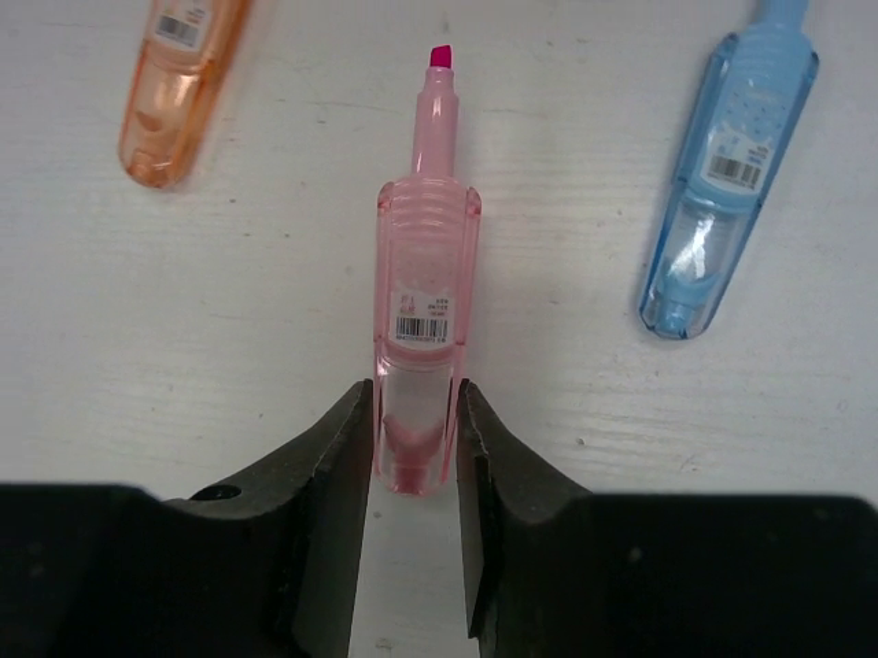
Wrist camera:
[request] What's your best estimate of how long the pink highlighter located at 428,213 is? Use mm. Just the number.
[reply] 116
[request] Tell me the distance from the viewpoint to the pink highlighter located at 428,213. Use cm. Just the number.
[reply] 13.1
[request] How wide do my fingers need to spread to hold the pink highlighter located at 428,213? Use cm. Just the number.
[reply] 2.6
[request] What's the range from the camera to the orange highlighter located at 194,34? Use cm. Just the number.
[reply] 16.0
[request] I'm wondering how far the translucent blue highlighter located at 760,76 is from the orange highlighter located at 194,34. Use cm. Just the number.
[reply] 16.2
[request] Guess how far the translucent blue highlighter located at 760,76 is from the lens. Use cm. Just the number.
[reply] 14.1
